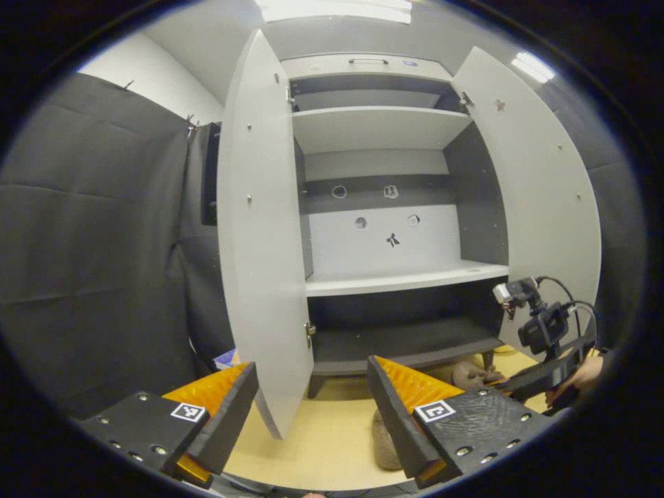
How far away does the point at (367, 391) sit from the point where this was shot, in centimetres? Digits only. 44.7
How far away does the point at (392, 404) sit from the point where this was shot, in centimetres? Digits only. 8.3
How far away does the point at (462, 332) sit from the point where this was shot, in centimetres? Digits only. 49.0
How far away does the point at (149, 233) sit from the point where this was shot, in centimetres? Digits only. 76.2
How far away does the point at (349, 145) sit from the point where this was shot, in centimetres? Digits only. 66.8
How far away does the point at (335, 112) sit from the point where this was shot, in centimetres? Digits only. 45.9
